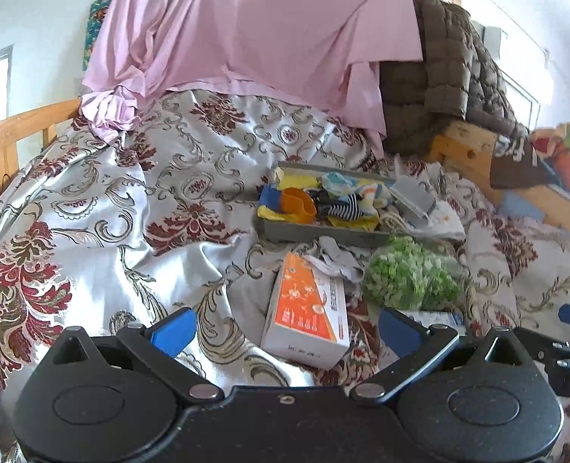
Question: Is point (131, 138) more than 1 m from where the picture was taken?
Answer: no

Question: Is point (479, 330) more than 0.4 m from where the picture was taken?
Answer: no

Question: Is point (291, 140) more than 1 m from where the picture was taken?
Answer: no

